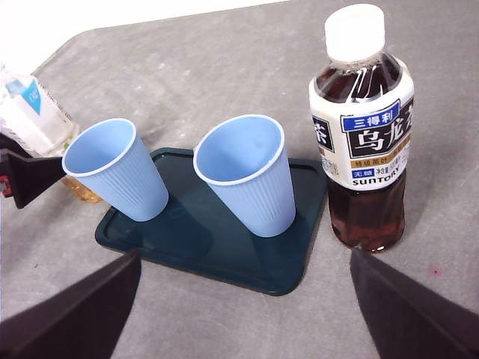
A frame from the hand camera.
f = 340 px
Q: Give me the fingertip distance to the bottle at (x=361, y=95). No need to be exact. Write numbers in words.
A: twelve centimetres
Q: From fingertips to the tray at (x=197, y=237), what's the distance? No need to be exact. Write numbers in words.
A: twenty-six centimetres
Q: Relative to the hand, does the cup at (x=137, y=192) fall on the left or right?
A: left
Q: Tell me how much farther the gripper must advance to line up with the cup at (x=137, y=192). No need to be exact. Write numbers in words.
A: twenty-four centimetres
